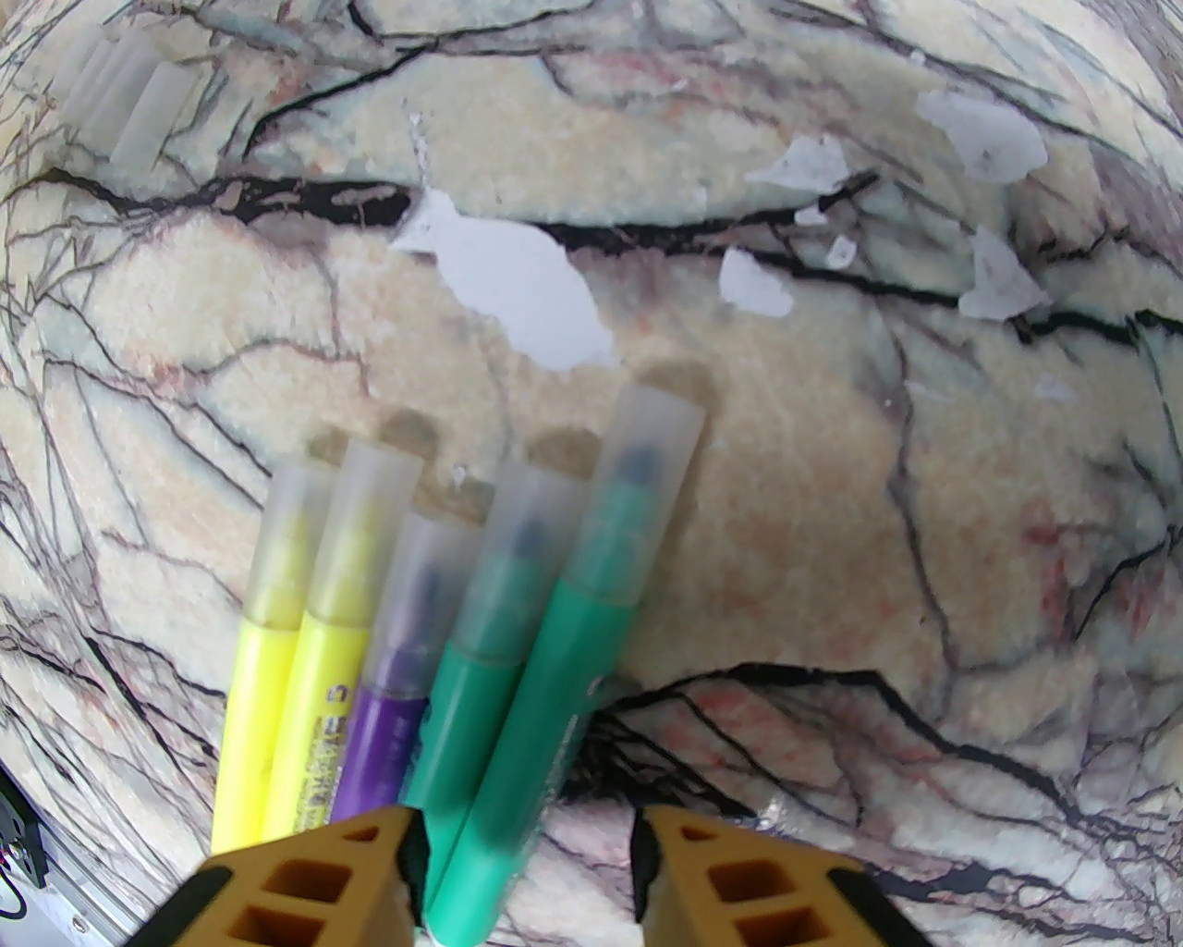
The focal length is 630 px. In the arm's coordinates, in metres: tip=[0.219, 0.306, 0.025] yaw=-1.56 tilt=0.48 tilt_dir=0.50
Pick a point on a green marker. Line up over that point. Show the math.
Green marker: at (554, 666)
Going straight down, the gripper lands at: (564, 748)
Offset right in the image ≈ -0.002 m
Offset up in the image ≈ 0.016 m
Image right, in the arm's axes = (cos(yaw), sin(yaw)) = (cos(-1.56), sin(-1.56)) = (0.011, -1.000)
Image up, in the arm's axes = (-sin(yaw), cos(yaw)) = (1.000, 0.011)
Move = offset right × image right + offset up × image up = -0.002 × (0.011, -1.000) + 0.016 × (1.000, 0.011) = (0.016, 0.002) m
Goal = tip + move = (0.219, 0.306) + (0.016, 0.002) = (0.235, 0.308) m
Distance to move = √(0.016² + 0.002²) = 0.016 m
Lined up already (within 0.02 m)? 0.016 < 0.02, so yes
